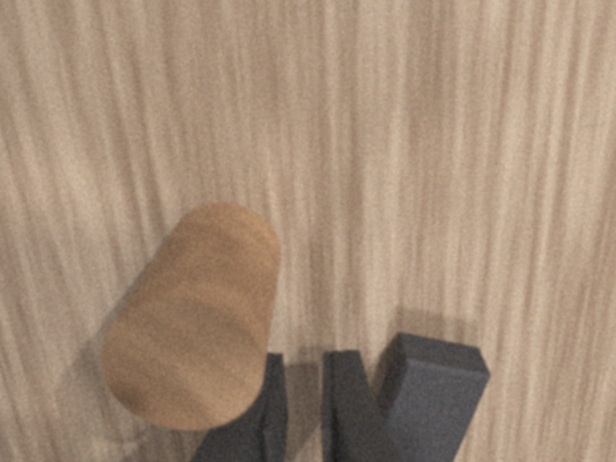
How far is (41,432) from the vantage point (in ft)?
0.534

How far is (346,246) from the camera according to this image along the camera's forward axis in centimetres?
13.7

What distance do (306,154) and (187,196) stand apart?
31 millimetres

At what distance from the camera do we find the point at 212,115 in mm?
125

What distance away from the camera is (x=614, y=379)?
152 mm

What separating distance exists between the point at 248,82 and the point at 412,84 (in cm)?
3.7

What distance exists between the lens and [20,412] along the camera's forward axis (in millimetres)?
160

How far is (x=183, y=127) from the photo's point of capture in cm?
12.6

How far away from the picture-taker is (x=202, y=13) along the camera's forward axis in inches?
4.58

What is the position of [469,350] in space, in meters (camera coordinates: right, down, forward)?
(0.044, 0.032, 0.145)

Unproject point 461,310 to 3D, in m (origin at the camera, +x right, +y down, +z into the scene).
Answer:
(0.041, 0.021, 0.144)

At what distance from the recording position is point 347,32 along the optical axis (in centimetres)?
11.7

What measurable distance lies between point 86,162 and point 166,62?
0.031m
